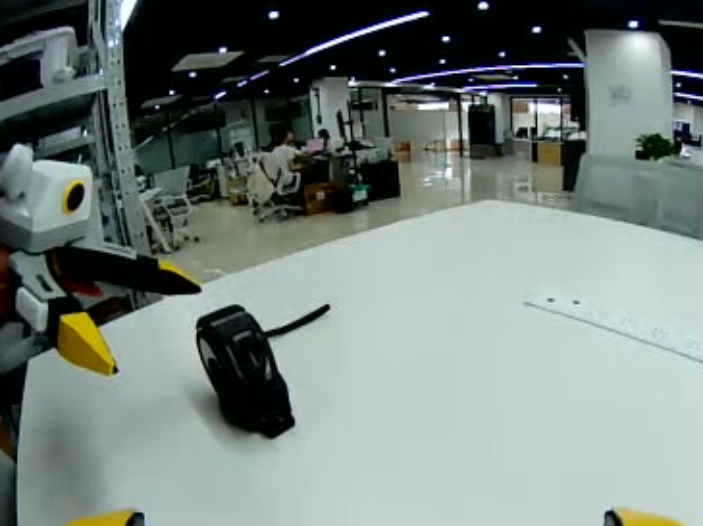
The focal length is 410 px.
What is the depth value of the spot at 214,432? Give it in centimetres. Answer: Approximately 30 centimetres.
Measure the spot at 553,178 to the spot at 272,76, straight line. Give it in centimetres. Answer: Approximately 465 centimetres.
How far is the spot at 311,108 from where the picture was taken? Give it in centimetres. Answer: Approximately 626 centimetres.
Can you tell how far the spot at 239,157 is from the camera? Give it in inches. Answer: Approximately 235 inches.
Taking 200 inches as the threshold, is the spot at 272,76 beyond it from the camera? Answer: Yes.
